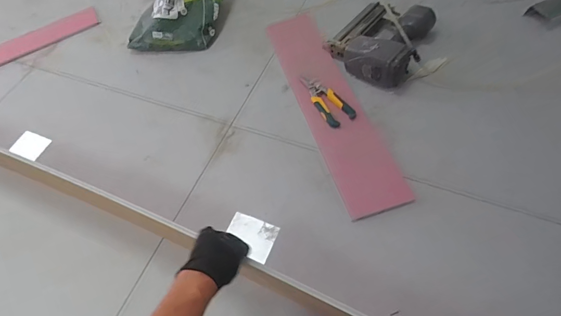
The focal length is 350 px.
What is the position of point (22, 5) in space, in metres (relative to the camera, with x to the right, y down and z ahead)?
(-0.923, -0.541, 1.206)

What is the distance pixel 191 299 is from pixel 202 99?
2.269ft

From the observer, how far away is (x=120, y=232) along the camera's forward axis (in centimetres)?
78.6

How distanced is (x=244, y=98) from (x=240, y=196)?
0.304m

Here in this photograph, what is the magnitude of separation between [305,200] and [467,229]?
355 mm

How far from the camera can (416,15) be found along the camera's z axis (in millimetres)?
877

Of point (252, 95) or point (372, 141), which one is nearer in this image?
point (372, 141)

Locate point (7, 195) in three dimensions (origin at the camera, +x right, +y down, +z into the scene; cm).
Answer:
(-71.4, 9.7, 86.3)

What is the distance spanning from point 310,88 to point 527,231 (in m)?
0.572

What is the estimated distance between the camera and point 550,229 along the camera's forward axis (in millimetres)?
696

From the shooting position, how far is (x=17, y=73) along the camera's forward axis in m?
1.057

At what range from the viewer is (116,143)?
0.888 meters

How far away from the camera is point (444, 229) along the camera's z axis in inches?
30.33

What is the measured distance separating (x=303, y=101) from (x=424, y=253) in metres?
0.458

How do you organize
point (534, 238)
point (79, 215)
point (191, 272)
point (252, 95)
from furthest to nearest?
point (252, 95) > point (79, 215) > point (534, 238) > point (191, 272)

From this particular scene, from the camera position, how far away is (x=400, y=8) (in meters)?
1.001

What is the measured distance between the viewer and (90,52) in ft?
3.579

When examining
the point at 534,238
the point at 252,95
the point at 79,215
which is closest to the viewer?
the point at 534,238

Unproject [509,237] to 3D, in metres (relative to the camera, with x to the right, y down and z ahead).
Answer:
(0.478, 0.166, 0.743)

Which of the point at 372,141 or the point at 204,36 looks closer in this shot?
the point at 372,141

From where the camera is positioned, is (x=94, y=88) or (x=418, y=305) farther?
(x=94, y=88)

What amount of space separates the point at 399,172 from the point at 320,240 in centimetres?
22.7

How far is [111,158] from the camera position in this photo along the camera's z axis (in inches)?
33.99
